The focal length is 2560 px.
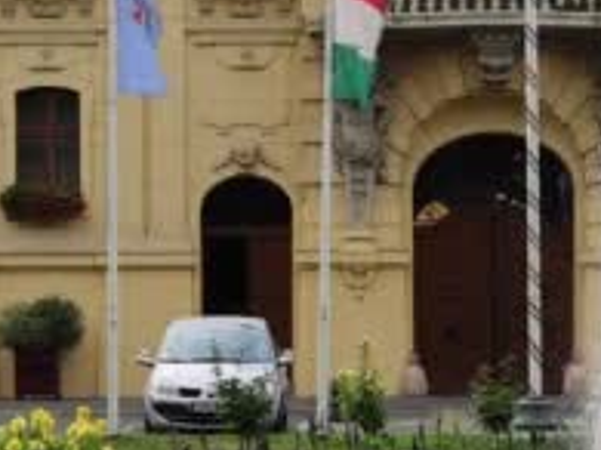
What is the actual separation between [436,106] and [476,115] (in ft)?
2.47

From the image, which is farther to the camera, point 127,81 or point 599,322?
point 599,322

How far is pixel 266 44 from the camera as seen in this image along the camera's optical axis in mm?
42734

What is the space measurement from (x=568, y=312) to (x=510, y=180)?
8.10ft

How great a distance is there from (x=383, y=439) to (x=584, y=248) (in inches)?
802

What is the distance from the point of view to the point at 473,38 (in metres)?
41.3

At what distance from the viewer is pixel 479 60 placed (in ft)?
136

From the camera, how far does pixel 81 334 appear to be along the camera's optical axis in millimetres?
41897

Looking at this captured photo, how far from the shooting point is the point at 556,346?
142 feet

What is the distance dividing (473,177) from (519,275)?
1861 mm

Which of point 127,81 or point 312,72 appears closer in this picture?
point 127,81

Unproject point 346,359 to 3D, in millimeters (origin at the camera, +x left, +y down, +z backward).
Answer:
(-748, 2174, -41550)

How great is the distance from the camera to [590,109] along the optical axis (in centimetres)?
4205

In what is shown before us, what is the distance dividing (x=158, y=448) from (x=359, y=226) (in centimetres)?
1602

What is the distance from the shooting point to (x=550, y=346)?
142ft

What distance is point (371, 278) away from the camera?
41847 mm

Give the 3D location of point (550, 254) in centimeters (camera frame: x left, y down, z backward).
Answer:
(-424, 49, -4345)

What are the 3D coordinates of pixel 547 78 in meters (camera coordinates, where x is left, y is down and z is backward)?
(-4.07, -2.42, -42.20)

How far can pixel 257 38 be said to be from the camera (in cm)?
4278

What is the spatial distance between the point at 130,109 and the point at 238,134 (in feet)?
5.99
